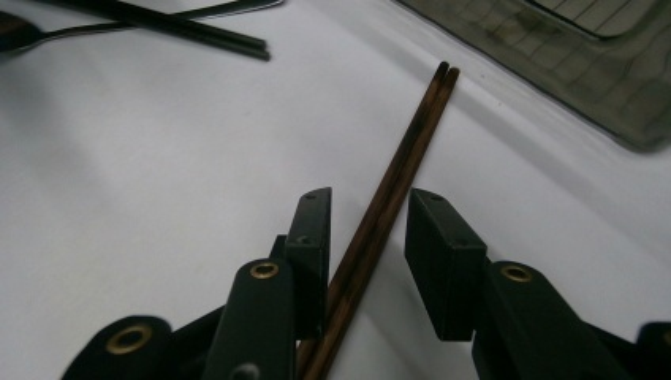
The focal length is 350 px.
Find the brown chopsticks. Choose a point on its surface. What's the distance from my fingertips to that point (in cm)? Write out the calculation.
Where the fingertips would meet: pixel (362, 209), depth ≈ 11.2 cm
Brown chopsticks: pixel (394, 208), depth ≈ 11.7 cm
Ahead = object depth - fingertip depth = 11.7 - 11.2 = 0.5 cm
Right of the fingertips ≈ 1.1 cm
Down from the fingertips ≈ 0.0 cm
Straight-line distance = √(ahead² + right² + down²) = √(0.5² + 1.1² + 0.0²) = 1.2 cm
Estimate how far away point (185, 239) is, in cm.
13.3
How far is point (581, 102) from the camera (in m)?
0.130
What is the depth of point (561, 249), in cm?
11.7
